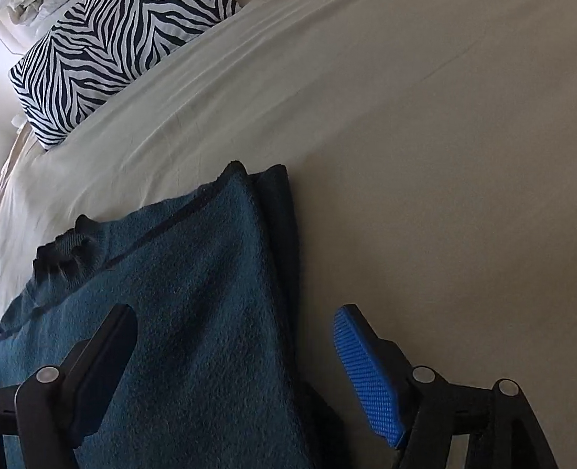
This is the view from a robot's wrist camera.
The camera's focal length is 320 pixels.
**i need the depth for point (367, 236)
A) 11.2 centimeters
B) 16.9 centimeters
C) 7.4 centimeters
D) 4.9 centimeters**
B)

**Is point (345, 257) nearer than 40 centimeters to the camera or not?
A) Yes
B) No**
A)

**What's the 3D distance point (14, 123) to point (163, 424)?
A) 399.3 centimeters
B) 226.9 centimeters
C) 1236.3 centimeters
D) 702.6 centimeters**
B)

